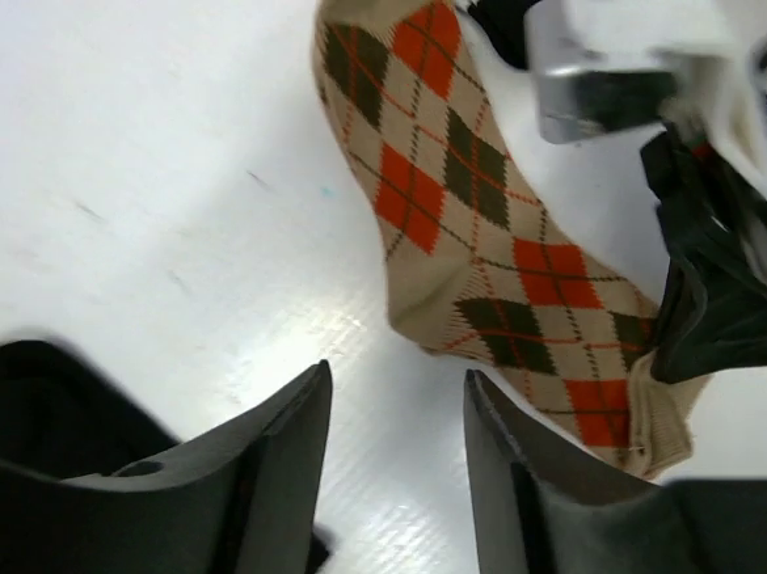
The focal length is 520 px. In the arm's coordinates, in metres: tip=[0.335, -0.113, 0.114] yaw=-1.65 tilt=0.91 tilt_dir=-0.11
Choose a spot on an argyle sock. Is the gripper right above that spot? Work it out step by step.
Argyle sock: pixel (491, 287)
Where the gripper would land: (400, 360)
Error right in the image: about 0.043 m
Error up in the image: about 0.037 m
Image right, in the arm's axes = (cos(yaw), sin(yaw)) = (cos(-1.65), sin(-1.65)) = (-0.079, -0.997)
Image up, in the arm's axes = (-sin(yaw), cos(yaw)) = (0.997, -0.079)
Move = error right * image right + error up * image up = 0.043 * (-0.079, -0.997) + 0.037 * (0.997, -0.079) = (0.033, -0.046) m
Target = tip + move = (0.335, -0.113) + (0.033, -0.046) = (0.368, -0.159) m
Distance to move = sqrt(0.033^2 + (-0.046)^2) = 0.057 m
Lined up (within 0.02 m)? 0.057 >= 0.02, so no
